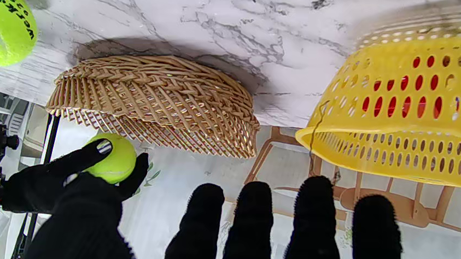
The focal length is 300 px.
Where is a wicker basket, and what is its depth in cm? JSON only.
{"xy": [159, 100], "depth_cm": 27.3}
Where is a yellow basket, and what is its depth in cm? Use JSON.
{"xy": [455, 111], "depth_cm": 14.2}
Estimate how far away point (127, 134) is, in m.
0.521
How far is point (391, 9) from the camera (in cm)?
16.3
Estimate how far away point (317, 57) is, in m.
0.236
